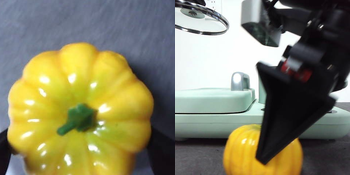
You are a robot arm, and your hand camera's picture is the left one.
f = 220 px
1. Depth estimate for the point at (57, 132), please. (in centimeters)
9.4 centimeters.
2. Estimate, in the real 3D scene, the distance from the point at (122, 100) to the yellow pumpkin near (80, 112). (in centimeters)
1.9 centimeters.
3. Which of the point at (98, 14) and the point at (122, 100) is at the front, depth-wise?
The point at (122, 100).
4. Could you work out the distance between the point at (24, 132) and the point at (98, 14) (centimeters)?
10.5 centimeters.
5. What's the z-distance of the yellow pumpkin near (80, 112) from the camera (centimeters)?
9.4 centimeters.
6. What's the camera's distance to the point at (49, 123) (centimeters)?
9.6 centimeters.
